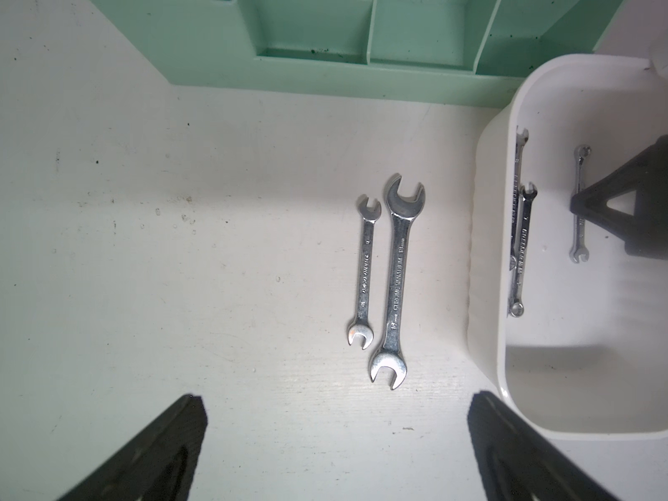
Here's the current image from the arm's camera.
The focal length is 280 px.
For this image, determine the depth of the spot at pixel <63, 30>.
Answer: Around 23.1 centimeters.
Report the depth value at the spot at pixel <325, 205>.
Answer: The spot at pixel <325, 205> sits about 24.4 centimeters away.
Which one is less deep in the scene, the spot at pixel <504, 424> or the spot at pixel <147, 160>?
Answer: It's the spot at pixel <504, 424>.
